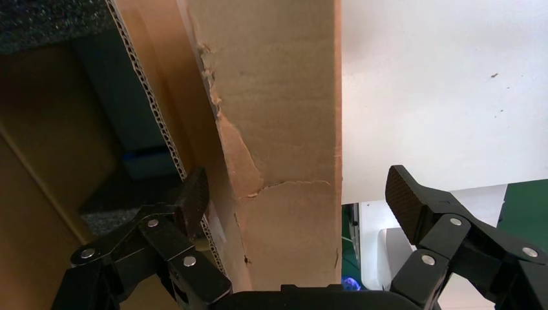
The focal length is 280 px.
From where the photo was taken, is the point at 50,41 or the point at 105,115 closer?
the point at 50,41

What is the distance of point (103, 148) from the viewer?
1.578 feet

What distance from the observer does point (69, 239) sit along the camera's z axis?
16.13 inches

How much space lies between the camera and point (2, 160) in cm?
33.7

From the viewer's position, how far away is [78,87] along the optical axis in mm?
431

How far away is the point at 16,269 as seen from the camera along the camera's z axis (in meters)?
0.33

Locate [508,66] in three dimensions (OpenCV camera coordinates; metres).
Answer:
(0.266, -0.104, 0.317)

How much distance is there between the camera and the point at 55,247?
38.8 cm

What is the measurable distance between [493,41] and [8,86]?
0.57 meters

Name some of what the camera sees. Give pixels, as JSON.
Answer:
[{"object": "small box", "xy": [284, 129]}]

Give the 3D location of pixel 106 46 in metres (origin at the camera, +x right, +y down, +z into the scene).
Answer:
(-0.249, -0.166, 0.413)

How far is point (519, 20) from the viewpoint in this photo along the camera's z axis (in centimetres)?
29.3

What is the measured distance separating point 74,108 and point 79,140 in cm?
5.0

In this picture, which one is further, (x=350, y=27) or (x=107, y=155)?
(x=107, y=155)

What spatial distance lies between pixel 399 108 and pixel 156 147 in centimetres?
40.0

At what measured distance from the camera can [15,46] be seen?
30.8 cm

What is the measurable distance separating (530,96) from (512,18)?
0.10 metres

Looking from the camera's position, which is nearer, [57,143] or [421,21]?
[421,21]
